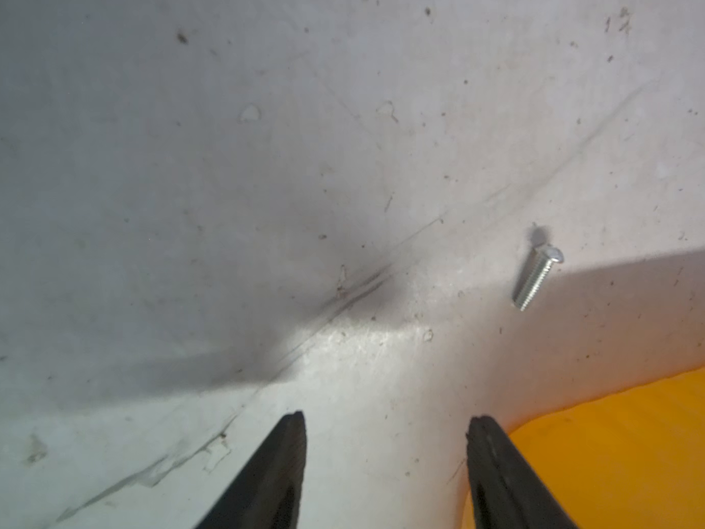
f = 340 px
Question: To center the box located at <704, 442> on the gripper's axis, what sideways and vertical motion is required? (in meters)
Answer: right by 0.120 m; down by 0.036 m

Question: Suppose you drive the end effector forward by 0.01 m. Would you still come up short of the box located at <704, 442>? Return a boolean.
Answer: true

